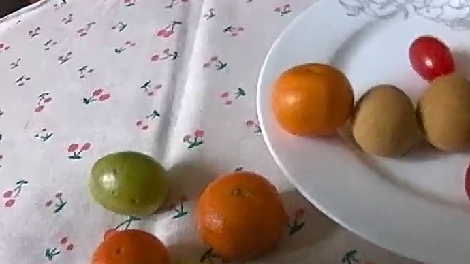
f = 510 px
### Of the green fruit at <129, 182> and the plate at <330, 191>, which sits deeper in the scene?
The green fruit

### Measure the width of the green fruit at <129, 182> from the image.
3.7 centimetres

